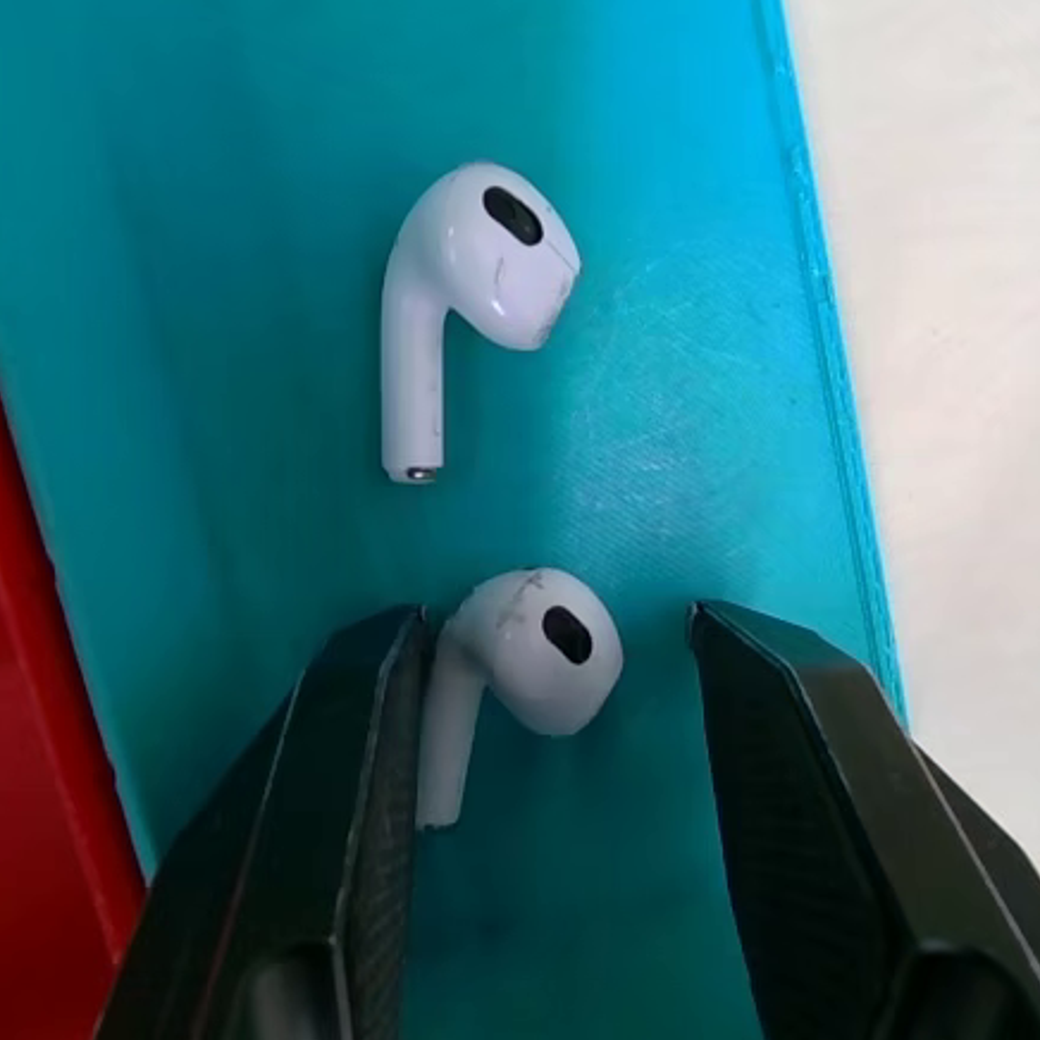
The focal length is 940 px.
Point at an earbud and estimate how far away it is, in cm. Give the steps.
Position in the image: (483, 251)
Opposite edges: (384, 462), (525, 180)
Size in pixels = √((525 - 384)² + (462 - 180)²) = 315 px
Actual size ≈ 2.9 cm
Depth = focal length · actual size / size in pixels = 940 · 2.9 / 315 = 8.7 cm
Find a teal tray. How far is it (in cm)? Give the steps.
Position in the image: (187, 161)
Opposite edges: (60, 587), (858, 443)
Size in pixels = √((858 - 60)² + (587 - 443)²) = 811 px
Actual size ≈ 7.9 cm
Depth = focal length · actual size / size in pixels = 940 · 7.9 / 811 = 9.2 cm
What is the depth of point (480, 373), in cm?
9.4
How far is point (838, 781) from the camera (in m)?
0.06
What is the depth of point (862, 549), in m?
0.10
